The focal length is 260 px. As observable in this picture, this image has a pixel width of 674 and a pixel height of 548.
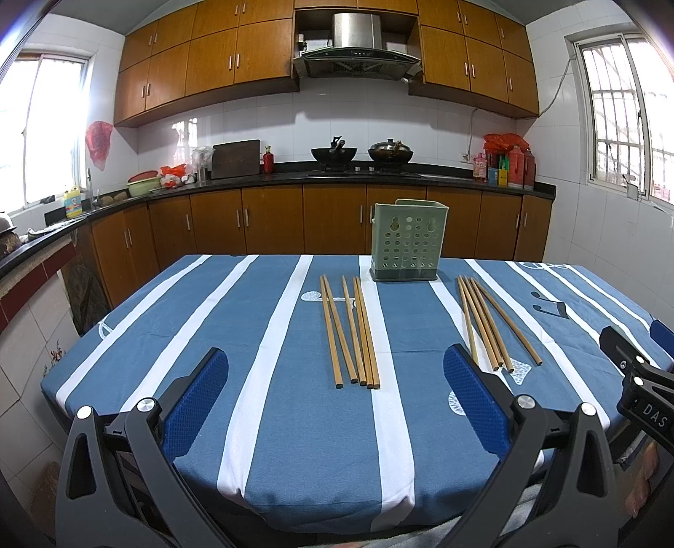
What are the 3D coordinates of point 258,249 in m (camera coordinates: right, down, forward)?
(-0.507, -0.159, 1.642)

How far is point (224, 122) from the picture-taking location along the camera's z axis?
179.2cm

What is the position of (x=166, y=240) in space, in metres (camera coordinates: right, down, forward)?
(-1.229, -0.240, 1.581)

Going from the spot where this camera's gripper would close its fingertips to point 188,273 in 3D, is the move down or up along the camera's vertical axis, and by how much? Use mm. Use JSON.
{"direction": "up", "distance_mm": 36}

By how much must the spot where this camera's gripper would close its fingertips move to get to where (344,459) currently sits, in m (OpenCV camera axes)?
(0.007, 0.117, 0.043)

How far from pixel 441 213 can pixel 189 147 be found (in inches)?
90.42

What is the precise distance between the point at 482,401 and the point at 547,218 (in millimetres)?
2295

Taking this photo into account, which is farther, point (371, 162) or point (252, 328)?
point (371, 162)

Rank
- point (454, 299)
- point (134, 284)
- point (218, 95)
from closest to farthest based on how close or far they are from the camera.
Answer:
point (454, 299) → point (134, 284) → point (218, 95)

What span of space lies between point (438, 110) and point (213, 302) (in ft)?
7.437

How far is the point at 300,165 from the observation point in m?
1.960

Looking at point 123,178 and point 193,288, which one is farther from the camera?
point 123,178

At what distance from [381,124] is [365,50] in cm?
69.0

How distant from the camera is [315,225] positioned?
1.589m

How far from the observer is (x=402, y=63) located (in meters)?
1.314

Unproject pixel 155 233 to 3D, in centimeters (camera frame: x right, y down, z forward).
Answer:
(-132.5, -29.5, 155.4)

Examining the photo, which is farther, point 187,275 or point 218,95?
point 218,95

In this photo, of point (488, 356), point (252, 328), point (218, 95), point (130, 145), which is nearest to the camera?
point (488, 356)

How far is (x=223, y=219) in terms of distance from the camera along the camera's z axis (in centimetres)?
154.6

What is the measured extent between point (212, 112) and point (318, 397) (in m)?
2.384

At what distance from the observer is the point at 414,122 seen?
1830mm

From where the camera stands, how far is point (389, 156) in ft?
5.292

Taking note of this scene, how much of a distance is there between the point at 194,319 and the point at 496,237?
1.924 metres

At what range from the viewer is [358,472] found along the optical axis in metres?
0.162

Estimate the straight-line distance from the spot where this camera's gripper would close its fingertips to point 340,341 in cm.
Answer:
19.6

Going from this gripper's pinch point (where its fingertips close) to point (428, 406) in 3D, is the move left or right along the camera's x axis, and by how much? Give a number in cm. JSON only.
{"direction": "right", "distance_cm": 9.1}

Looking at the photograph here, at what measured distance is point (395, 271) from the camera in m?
0.479
